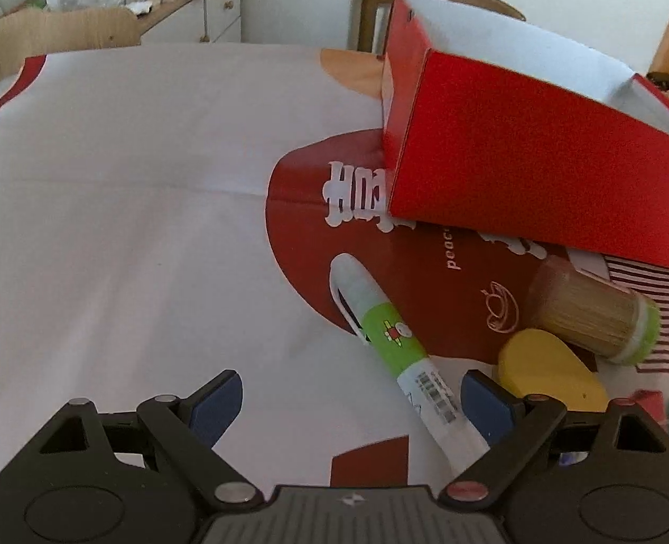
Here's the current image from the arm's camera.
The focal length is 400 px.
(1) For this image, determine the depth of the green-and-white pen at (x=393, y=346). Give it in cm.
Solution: The camera is 17.4 centimetres from the green-and-white pen at (x=393, y=346).
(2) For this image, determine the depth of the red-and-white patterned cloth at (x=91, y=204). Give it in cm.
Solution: The camera is 24.0 centimetres from the red-and-white patterned cloth at (x=91, y=204).
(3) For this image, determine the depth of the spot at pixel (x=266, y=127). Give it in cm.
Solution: The camera is 30.3 centimetres from the spot at pixel (x=266, y=127).
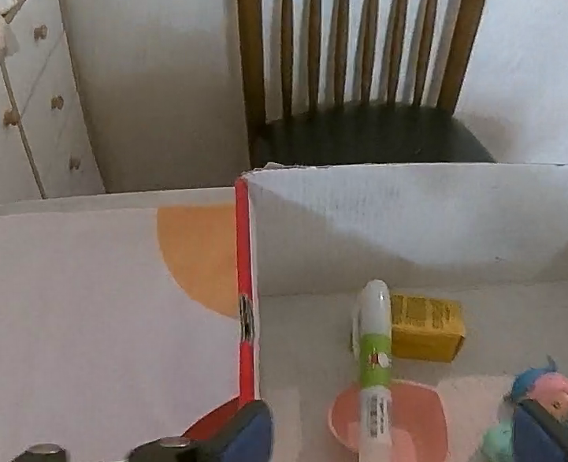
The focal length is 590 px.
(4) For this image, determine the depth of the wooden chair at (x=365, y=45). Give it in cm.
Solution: The camera is 107.1 centimetres from the wooden chair at (x=365, y=45).
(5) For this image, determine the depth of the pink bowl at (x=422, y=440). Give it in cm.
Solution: The camera is 32.5 centimetres from the pink bowl at (x=422, y=440).
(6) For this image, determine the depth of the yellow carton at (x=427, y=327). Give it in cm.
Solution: The camera is 35.8 centimetres from the yellow carton at (x=427, y=327).
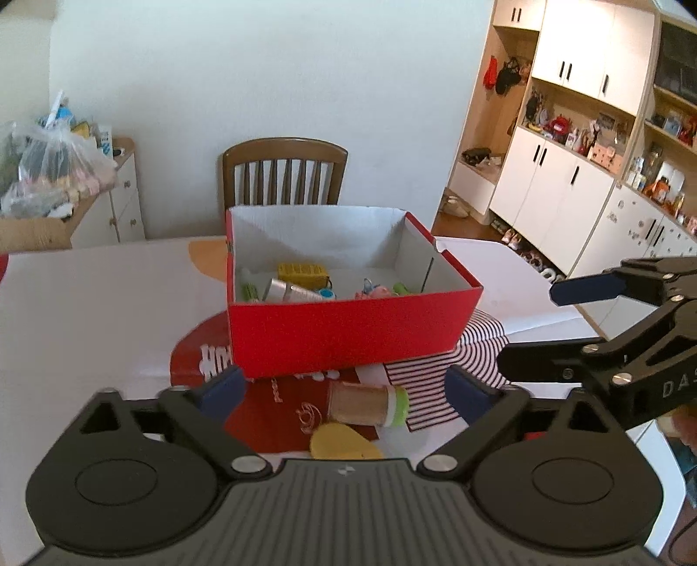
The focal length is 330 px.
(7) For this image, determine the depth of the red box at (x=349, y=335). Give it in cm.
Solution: The camera is 32.5 centimetres from the red box at (x=349, y=335).
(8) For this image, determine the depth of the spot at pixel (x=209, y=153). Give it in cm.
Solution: The camera is 98.2 centimetres from the spot at pixel (x=209, y=153).
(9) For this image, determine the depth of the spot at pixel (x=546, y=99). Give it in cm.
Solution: The camera is 196.9 centimetres from the spot at pixel (x=546, y=99).
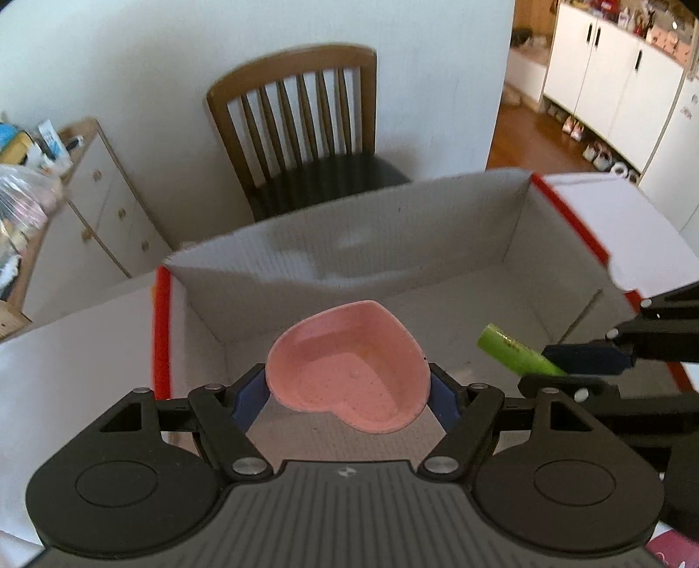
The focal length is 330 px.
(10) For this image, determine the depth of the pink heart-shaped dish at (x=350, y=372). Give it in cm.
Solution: The camera is 14.0 centimetres from the pink heart-shaped dish at (x=350, y=372).
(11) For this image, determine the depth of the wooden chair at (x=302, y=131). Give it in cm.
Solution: The camera is 86.7 centimetres from the wooden chair at (x=302, y=131).
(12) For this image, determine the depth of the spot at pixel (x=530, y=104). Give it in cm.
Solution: The camera is 195.5 centimetres from the spot at pixel (x=530, y=104).
